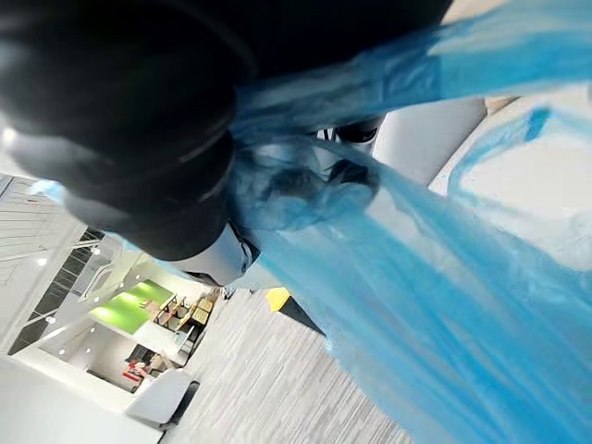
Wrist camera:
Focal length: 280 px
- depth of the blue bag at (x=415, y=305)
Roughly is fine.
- About 15 centimeters.
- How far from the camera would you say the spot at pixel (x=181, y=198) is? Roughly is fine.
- About 6 centimeters.
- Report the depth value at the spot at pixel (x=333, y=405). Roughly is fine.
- About 113 centimeters.
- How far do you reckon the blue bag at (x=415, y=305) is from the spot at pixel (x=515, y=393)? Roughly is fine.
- About 5 centimeters.
